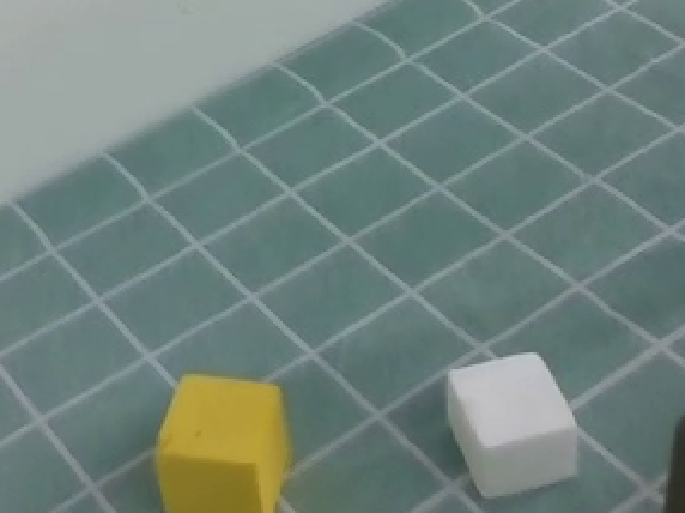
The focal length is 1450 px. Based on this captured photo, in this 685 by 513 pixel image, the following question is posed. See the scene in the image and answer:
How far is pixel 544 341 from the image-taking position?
56.1cm

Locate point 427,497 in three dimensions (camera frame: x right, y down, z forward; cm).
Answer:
(2.9, 8.2, 51.0)

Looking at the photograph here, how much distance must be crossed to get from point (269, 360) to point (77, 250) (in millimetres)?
113

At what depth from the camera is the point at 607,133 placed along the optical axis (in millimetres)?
654

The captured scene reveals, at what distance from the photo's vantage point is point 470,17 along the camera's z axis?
0.73 meters

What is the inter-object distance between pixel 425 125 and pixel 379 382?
0.16 meters

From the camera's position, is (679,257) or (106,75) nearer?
(679,257)

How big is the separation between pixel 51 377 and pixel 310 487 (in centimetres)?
11.9

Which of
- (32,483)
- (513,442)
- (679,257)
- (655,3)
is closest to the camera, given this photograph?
(513,442)

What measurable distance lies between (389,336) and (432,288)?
32 millimetres

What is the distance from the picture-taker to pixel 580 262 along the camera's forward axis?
0.59m

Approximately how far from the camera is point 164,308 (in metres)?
0.59

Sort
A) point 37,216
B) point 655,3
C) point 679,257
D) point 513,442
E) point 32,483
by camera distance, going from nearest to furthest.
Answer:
point 513,442
point 32,483
point 679,257
point 37,216
point 655,3

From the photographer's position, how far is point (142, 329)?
0.58 m

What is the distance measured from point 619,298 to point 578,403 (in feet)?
0.19

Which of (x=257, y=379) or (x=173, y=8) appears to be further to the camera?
(x=173, y=8)

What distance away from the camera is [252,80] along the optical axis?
0.71 m

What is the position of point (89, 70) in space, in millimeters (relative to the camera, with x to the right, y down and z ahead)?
(-115, -85, 654)

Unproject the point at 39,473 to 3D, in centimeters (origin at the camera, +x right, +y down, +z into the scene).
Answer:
(-11.1, 7.9, 53.3)

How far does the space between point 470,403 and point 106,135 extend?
10.25 inches

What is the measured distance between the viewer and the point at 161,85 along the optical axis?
2.247 feet

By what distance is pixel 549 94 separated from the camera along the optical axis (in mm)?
679
